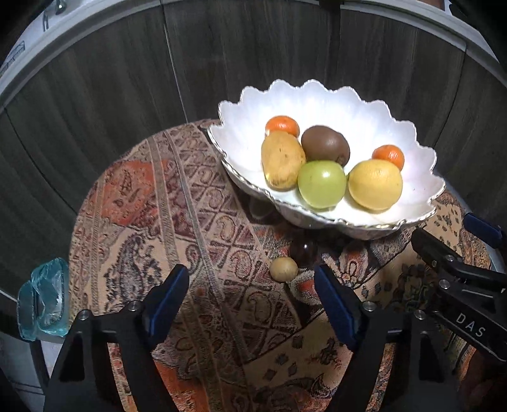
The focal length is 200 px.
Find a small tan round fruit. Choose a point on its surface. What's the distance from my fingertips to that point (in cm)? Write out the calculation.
Where the fingertips would meet: at (251, 266), depth ≈ 13.1 cm
Small tan round fruit: at (284, 268), depth ≈ 14.8 cm
Forward = object depth - fingertip depth = 14.8 - 13.1 = 1.7 cm
Right of the fingertips ≈ 2.6 cm
Down from the fingertips ≈ 0.7 cm
Straight-line distance = √(forward² + right² + down²) = √(1.7² + 2.6² + 0.7²) = 3.2 cm
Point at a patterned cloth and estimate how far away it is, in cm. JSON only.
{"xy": [249, 342], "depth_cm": 12.9}
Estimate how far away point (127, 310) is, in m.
0.066
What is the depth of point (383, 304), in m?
0.136
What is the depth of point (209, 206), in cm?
20.8
